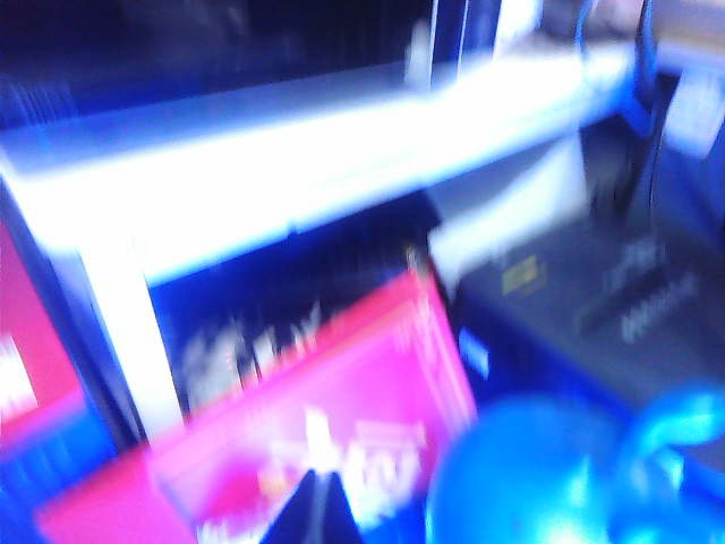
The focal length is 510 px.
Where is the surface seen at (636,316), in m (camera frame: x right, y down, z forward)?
(0.317, 0.052, 0.621)

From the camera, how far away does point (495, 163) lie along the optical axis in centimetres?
72.3

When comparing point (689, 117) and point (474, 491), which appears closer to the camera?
point (474, 491)

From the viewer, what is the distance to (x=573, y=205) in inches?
32.92

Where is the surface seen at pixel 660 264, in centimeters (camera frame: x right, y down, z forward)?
(39.5, -1.2, 70.8)

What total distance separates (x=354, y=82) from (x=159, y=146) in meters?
0.21

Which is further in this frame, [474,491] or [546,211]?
[546,211]

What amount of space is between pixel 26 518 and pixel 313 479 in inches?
18.35

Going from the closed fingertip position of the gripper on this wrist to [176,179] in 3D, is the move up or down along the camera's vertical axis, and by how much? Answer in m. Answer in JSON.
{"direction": "up", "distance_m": 0.108}

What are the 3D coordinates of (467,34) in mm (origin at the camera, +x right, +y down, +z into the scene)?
(91, -227, 493)

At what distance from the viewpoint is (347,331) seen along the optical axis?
520 mm

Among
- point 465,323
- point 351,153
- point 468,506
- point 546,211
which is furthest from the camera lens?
point 546,211

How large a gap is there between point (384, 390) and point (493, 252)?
27.4 centimetres

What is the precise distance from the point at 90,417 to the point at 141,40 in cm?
32.3

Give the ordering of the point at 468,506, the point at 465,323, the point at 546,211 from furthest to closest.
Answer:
1. the point at 546,211
2. the point at 465,323
3. the point at 468,506

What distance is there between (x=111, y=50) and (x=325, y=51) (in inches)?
7.49

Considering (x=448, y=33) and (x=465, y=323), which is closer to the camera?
(x=448, y=33)

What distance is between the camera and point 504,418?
1.336 ft

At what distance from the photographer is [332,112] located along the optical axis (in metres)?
0.46

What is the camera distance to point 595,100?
68.9cm

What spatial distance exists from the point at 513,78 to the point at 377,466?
47.0 centimetres

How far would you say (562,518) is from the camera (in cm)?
34.6

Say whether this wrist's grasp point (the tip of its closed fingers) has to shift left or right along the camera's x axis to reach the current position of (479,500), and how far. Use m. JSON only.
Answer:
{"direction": "right", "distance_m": 0.087}

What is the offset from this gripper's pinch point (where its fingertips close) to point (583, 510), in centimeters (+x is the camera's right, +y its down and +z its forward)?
(15.1, 12.1, 25.2)

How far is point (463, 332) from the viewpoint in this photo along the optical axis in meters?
0.69

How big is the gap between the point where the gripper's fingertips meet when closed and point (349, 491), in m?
0.54

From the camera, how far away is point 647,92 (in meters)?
0.73
